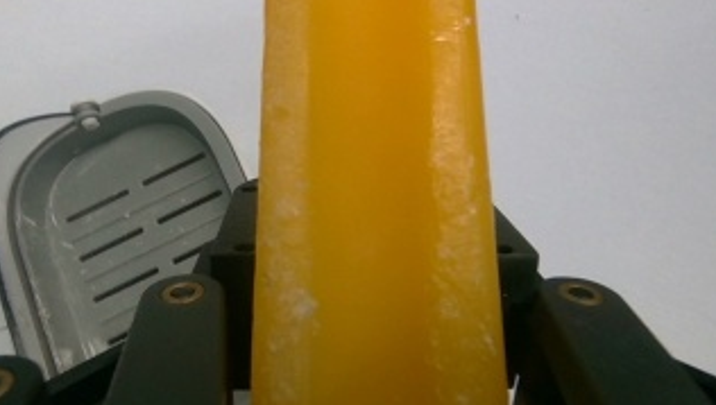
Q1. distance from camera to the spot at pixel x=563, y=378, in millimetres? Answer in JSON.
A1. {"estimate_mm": 67}

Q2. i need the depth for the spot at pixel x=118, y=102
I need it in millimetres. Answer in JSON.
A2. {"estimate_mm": 175}

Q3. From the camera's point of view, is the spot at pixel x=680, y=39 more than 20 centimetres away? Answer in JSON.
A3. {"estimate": true}

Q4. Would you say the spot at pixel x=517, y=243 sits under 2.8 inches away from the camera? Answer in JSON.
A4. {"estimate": false}

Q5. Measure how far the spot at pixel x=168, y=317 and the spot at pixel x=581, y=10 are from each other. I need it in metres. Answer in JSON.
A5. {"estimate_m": 0.318}

